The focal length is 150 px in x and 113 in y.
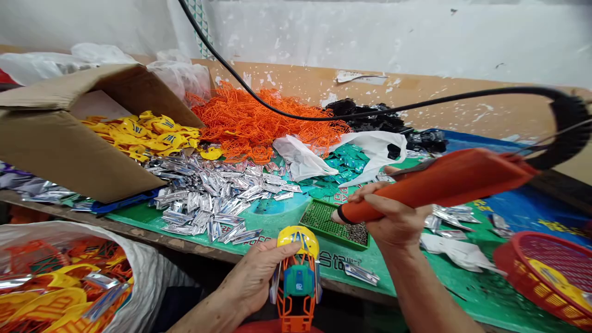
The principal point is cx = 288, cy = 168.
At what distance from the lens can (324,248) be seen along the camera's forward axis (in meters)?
0.289

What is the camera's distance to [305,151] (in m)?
0.429

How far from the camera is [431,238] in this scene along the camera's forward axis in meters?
0.312

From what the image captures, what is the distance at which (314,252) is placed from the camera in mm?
225

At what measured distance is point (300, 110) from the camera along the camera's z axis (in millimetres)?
568

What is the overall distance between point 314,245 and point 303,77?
88.8 centimetres

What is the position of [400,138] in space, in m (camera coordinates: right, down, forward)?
(0.339, -0.121, 0.445)

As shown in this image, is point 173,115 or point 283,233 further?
point 173,115

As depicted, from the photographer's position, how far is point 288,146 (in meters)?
0.518

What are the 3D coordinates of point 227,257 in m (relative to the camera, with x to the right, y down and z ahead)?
(-0.107, 0.204, 0.252)

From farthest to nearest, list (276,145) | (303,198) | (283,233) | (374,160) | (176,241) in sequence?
1. (276,145)
2. (374,160)
3. (303,198)
4. (176,241)
5. (283,233)

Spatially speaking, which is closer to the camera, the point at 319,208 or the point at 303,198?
the point at 319,208

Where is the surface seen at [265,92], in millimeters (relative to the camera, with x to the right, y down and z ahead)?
(-112, -480, 699)

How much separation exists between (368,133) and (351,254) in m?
0.453

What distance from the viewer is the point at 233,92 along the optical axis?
620mm

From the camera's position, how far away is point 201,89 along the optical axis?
0.584 meters

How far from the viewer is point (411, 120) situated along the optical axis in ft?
2.499

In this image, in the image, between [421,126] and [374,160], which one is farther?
[421,126]

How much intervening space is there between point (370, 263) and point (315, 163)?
296 millimetres

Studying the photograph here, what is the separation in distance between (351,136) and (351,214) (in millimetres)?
392

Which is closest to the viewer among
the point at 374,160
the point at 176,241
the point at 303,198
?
the point at 176,241

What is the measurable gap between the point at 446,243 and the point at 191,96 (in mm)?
939

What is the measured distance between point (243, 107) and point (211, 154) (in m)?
0.280
